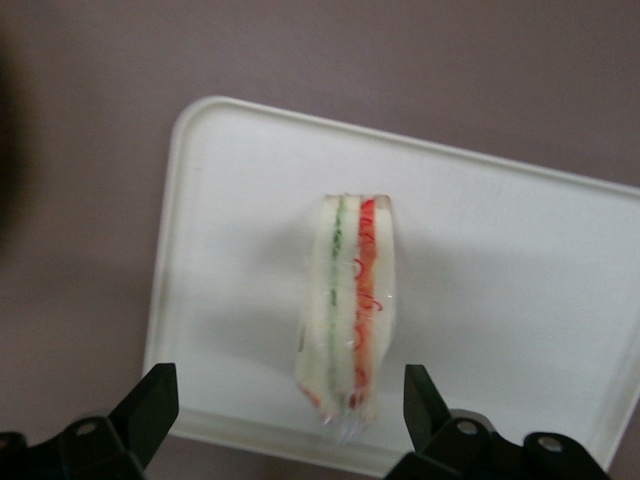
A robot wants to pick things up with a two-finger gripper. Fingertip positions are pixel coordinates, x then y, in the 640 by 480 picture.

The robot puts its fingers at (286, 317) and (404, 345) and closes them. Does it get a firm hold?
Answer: Yes

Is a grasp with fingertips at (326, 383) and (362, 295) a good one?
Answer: No

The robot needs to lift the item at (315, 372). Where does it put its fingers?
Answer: [[292, 298], [407, 311]]

